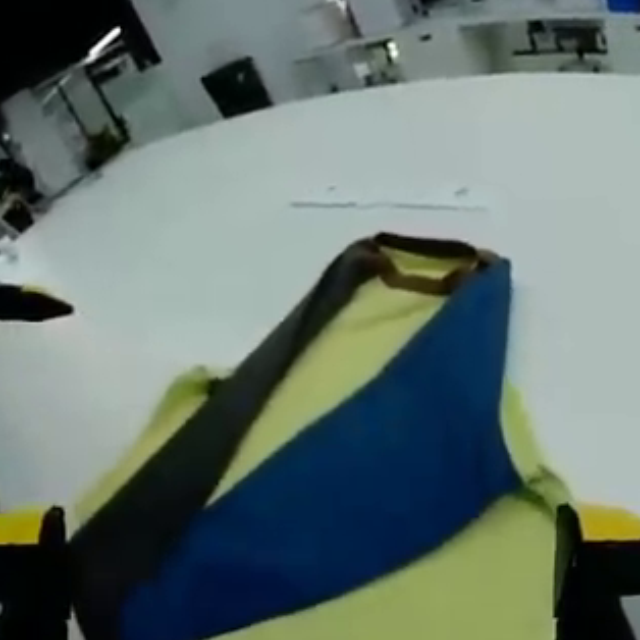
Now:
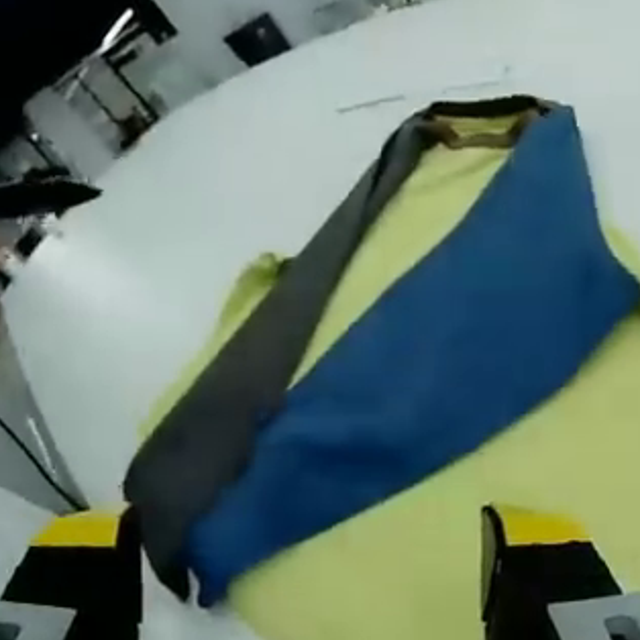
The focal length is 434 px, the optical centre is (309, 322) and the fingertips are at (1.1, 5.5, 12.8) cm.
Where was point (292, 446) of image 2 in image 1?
[206, 559]
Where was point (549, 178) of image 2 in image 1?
[464, 347]
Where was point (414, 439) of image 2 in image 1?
[306, 574]
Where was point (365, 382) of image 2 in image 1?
[272, 514]
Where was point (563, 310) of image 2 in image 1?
[447, 484]
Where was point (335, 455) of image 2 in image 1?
[241, 573]
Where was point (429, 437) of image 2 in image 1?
[318, 574]
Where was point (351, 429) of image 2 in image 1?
[255, 553]
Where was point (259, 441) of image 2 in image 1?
[177, 549]
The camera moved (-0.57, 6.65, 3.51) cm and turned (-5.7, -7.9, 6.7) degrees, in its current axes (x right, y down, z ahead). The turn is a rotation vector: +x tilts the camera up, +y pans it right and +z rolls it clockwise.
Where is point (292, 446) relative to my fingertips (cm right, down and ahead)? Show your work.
Same point in image 1: (206, 559)
Lens distortion: too large to triangulate
Estimated depth: about 21.8 cm
Right of the camera: about -0.9 cm
Down from the camera: about 6.4 cm
Offset = (right, down, depth) - fingertips = (-0.9, 6.4, 21.8) - (1.1, 5.5, 12.8) = (-2.0, 0.9, 9.0) cm
Would the fingertips close on that exact spot? no
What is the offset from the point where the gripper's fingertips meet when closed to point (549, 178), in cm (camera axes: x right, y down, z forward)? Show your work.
Same point in image 1: (464, 347)
Lens distortion: too large to triangulate
Estimated depth: about 24.0 cm
Right of the camera: about 15.6 cm
Down from the camera: about -9.4 cm
Offset = (right, down, depth) - fingertips = (15.6, -9.4, 24.0) - (1.1, 5.5, 12.8) = (14.5, -14.9, 11.2) cm
Would the fingertips close on that exact spot? no
